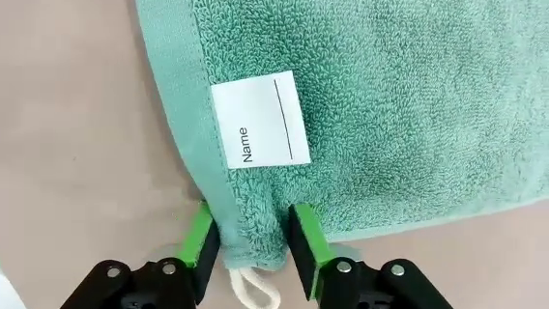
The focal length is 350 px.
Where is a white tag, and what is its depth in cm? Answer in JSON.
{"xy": [260, 121], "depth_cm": 12.7}
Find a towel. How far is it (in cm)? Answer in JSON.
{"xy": [366, 41], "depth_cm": 12.0}
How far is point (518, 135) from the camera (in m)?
0.140
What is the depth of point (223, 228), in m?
0.144
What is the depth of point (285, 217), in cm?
14.7
